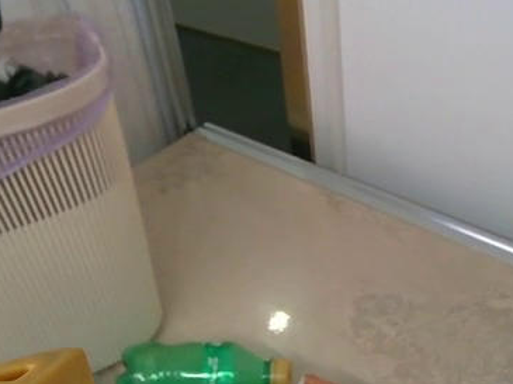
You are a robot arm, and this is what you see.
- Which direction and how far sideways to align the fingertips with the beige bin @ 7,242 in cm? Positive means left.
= 24.5
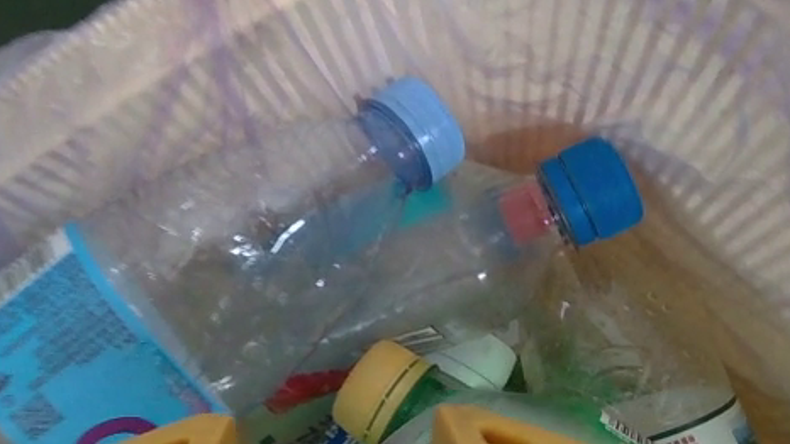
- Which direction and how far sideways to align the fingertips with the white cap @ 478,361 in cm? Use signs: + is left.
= -4.7
